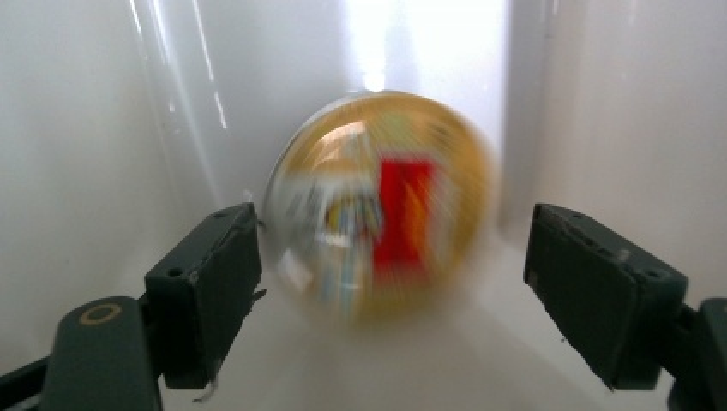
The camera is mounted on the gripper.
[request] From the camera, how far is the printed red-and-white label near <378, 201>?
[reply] Around 130 mm.
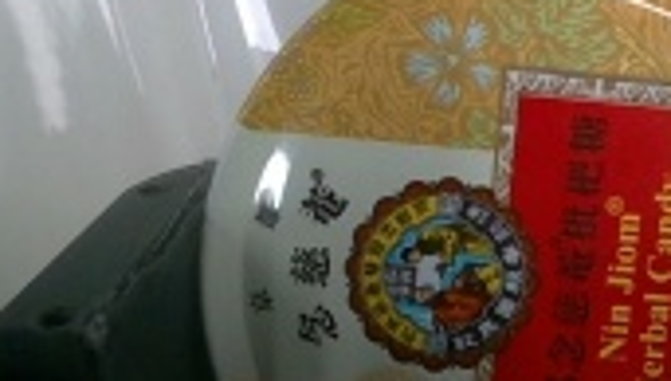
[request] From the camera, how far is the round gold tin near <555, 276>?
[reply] Around 80 mm.
